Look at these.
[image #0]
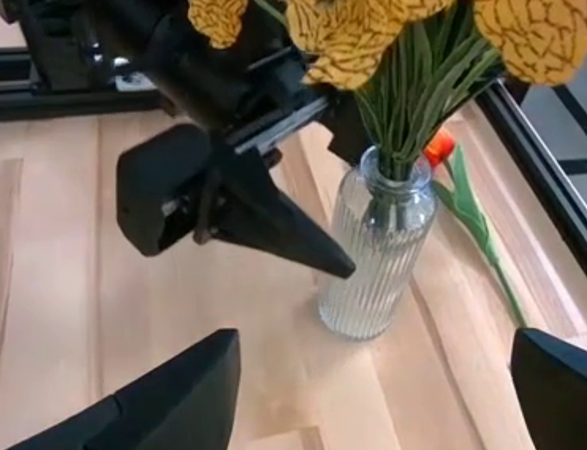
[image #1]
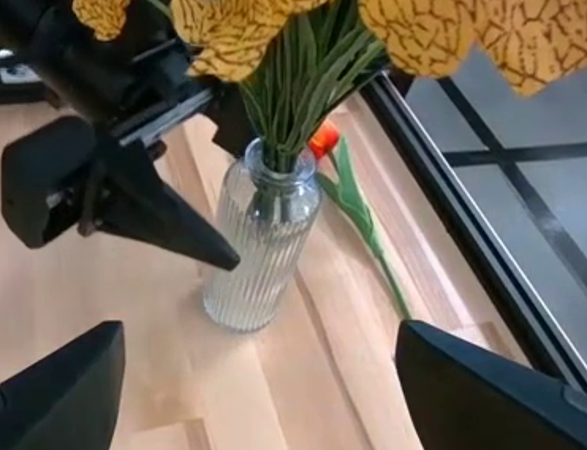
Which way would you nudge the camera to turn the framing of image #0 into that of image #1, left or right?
right
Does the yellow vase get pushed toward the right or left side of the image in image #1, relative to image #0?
left
